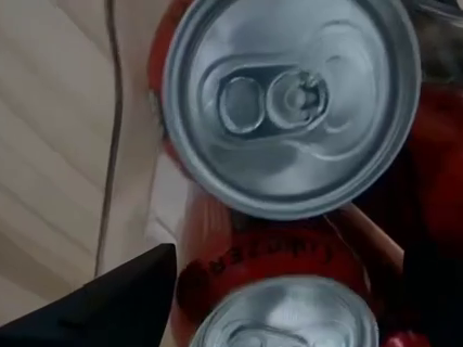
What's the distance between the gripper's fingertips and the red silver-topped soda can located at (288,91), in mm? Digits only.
54
